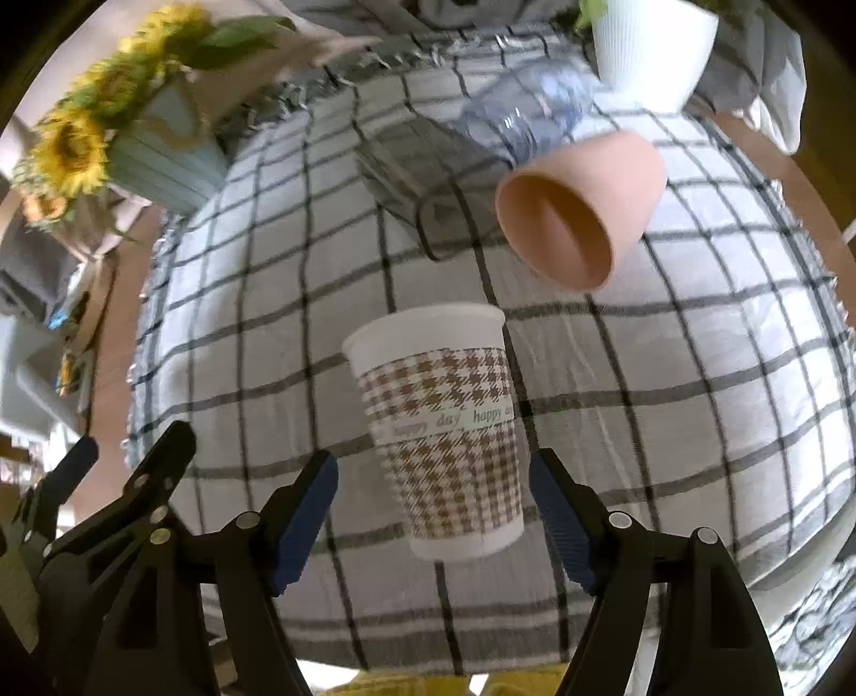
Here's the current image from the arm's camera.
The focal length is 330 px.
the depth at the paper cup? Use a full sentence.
The paper cup appears at a camera distance of 0.107 m.
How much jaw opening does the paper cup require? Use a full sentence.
The physical width of the paper cup comes out to 0.053 m.
